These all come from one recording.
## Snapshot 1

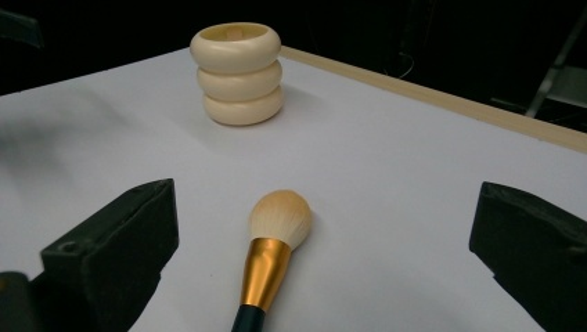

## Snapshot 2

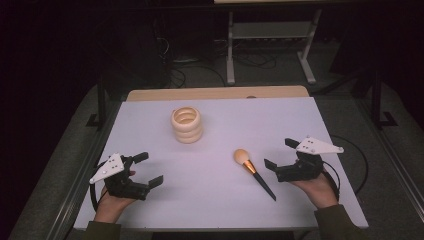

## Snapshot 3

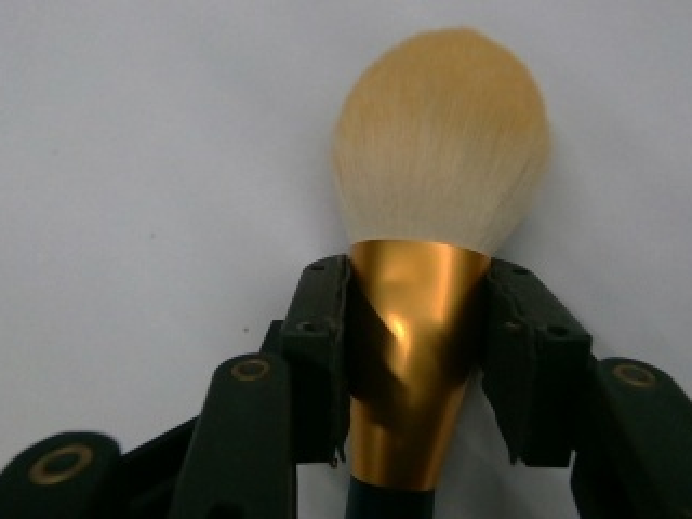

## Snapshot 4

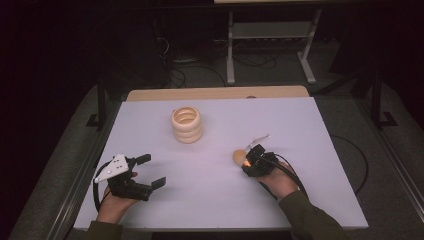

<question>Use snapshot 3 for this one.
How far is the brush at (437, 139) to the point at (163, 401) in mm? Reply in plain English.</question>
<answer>Around 84 millimetres, point to point.</answer>
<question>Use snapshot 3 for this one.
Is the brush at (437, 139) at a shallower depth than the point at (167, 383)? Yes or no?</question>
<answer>yes</answer>
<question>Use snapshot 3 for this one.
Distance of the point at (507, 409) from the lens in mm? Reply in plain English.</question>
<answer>Somewhere near 74 millimetres.</answer>
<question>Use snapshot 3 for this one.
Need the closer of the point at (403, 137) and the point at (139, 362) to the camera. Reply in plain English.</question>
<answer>It looks like the point at (403, 137) is nearer.</answer>
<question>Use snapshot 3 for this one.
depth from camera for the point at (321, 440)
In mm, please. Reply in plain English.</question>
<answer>Depth: 69 millimetres.</answer>
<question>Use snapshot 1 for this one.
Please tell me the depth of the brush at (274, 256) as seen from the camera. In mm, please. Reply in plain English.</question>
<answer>The brush at (274, 256) sits about 200 millimetres away.</answer>
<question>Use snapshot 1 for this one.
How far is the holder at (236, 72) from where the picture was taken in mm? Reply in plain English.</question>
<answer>The holder at (236, 72) sits about 326 millimetres away.</answer>
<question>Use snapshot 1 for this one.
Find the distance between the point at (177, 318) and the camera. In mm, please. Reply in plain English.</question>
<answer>Its depth is about 190 millimetres.</answer>
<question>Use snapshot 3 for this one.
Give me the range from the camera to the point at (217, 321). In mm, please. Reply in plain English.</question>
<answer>It's about 113 millimetres away.</answer>
